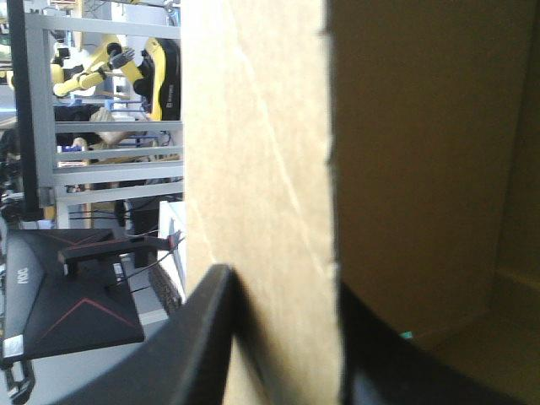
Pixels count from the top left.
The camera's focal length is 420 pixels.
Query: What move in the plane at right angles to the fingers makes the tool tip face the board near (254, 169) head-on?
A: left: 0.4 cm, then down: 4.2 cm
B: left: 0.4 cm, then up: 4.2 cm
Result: B
